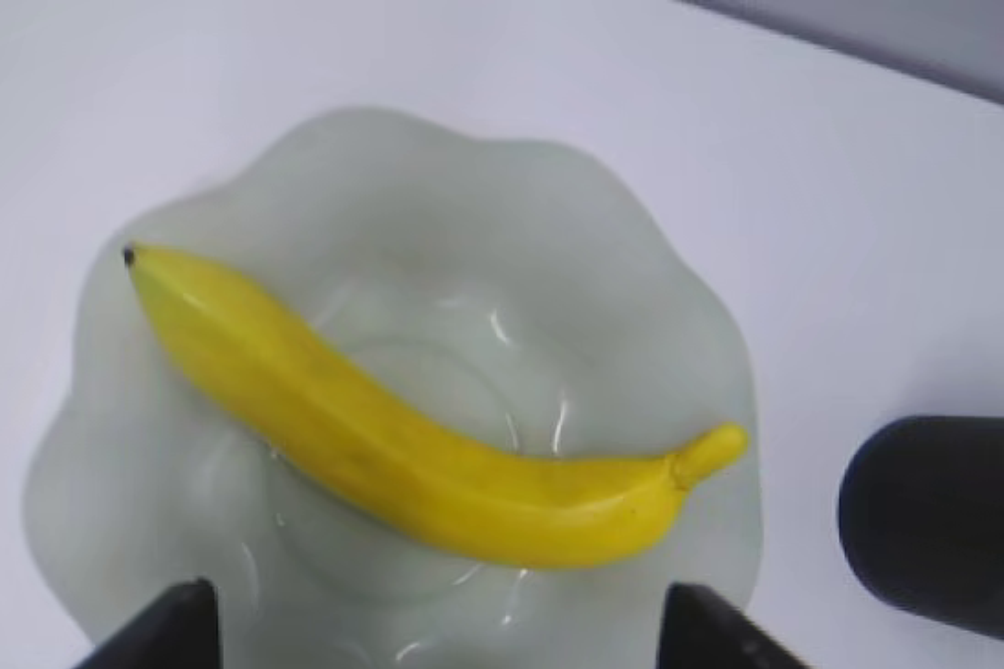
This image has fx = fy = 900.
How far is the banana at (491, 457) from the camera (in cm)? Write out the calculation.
Real span ≈ 16.4 cm
Edges: (171, 357), (676, 515)
Span in the image = √((676 - 171)² + (515 - 357)²) = 529 px
Depth = focal length × real span / span in the image = 900 × 16.4 / 529 = 27.9 cm
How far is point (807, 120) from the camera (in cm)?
35.0
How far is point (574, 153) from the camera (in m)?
0.28
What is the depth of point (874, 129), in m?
0.35
